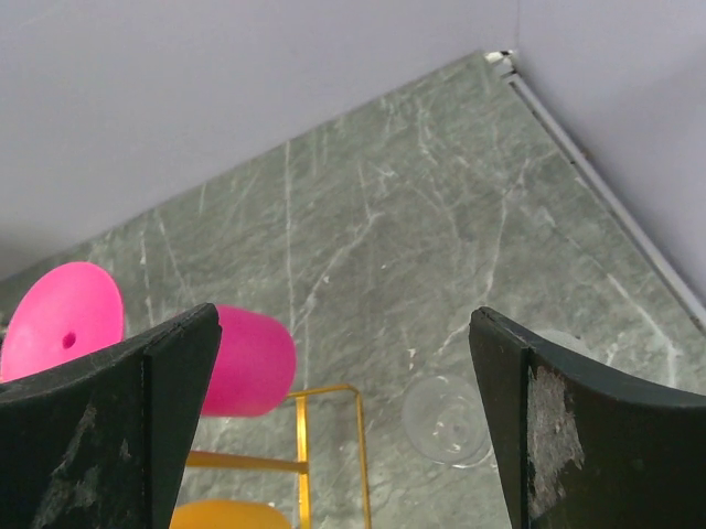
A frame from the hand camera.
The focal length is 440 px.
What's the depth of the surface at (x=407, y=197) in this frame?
58.4 cm

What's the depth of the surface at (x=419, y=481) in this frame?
44.2 cm

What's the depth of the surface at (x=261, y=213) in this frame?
63.9 cm

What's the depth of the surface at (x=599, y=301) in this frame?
46.7 cm

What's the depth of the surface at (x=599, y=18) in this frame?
44.5 cm

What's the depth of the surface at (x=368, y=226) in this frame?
58.2 cm

